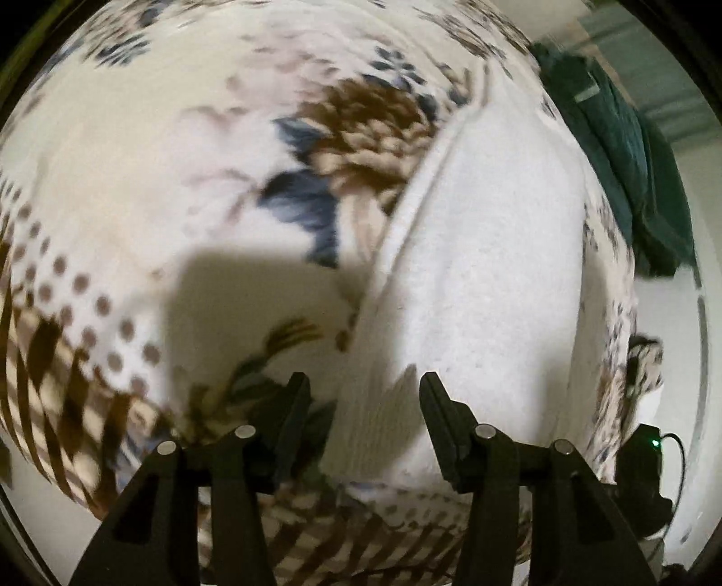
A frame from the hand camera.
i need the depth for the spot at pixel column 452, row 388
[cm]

16.5 cm

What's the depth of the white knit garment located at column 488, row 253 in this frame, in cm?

19.2 cm

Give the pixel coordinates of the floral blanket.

column 158, row 149

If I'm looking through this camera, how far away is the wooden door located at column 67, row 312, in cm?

No wooden door in view

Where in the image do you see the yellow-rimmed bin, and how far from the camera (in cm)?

Yellow-rimmed bin not found

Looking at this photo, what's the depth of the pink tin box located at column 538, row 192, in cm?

No pink tin box in view

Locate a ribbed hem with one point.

column 375, row 433

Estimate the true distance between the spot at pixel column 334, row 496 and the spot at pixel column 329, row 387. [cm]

7.0 cm

